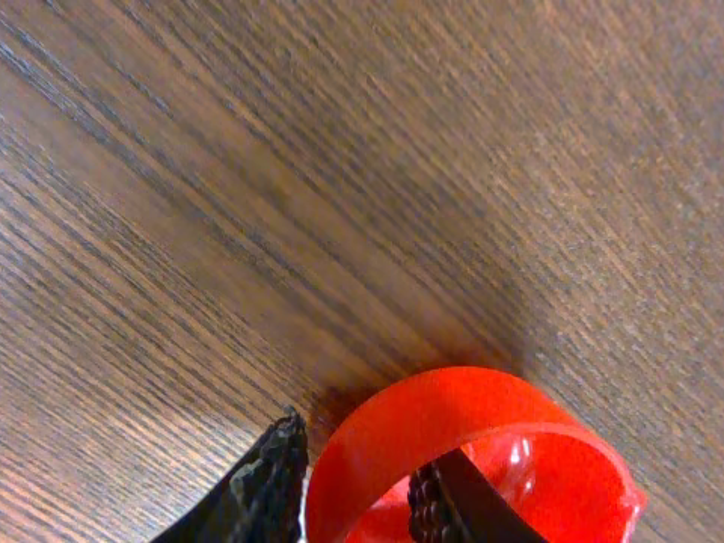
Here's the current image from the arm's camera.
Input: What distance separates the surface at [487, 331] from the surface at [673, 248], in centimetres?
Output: 5 cm
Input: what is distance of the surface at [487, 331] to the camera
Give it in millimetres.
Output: 108 mm
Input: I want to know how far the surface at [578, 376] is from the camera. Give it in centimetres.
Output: 12 cm
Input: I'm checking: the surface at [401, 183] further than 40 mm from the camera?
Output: yes
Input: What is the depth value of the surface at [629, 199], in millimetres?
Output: 111 mm
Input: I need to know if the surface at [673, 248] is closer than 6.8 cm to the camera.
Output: no
